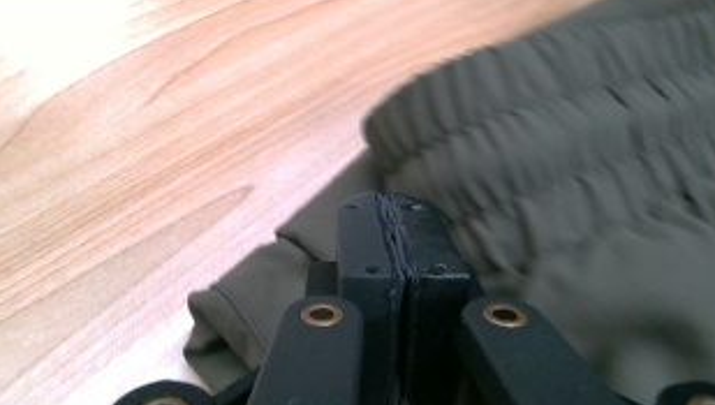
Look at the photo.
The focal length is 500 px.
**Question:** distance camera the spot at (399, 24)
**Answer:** 21.8 cm

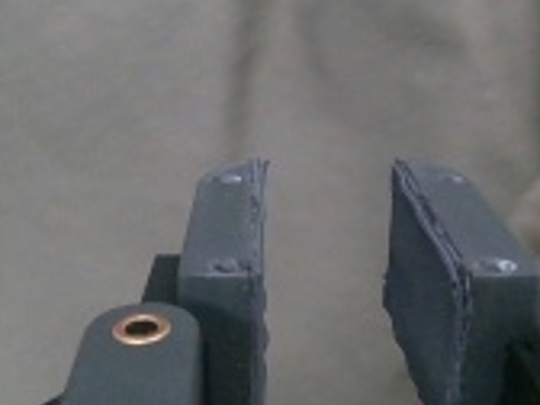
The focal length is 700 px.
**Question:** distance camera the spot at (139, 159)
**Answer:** 19.7 cm

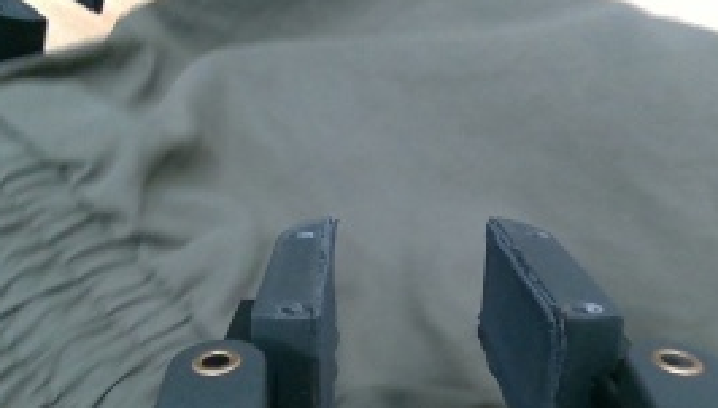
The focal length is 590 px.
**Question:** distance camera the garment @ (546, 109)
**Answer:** 19.3 cm

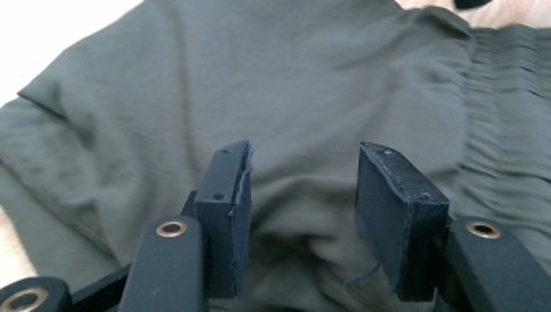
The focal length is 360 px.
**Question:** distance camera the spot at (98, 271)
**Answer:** 13.7 cm

